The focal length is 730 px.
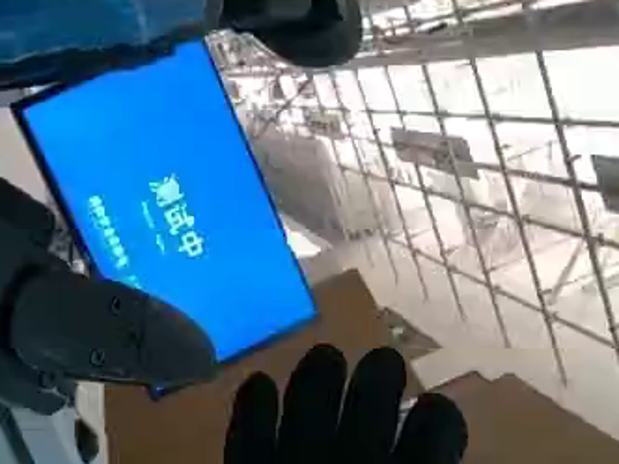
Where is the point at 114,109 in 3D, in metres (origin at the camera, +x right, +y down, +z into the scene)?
(-0.357, -0.226, 1.300)

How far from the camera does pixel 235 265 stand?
4.455ft

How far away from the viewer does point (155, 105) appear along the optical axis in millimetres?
1315

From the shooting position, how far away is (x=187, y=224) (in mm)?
1337

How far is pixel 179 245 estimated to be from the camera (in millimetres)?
1335

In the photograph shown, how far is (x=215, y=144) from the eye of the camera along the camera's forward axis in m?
1.343

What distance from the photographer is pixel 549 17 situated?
3.414 metres

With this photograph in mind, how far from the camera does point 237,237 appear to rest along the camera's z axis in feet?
4.454

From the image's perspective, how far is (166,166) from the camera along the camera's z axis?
1.325 m

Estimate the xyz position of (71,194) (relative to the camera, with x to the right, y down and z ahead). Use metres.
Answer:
(-0.433, -0.067, 1.292)

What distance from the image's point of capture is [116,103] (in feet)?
4.264
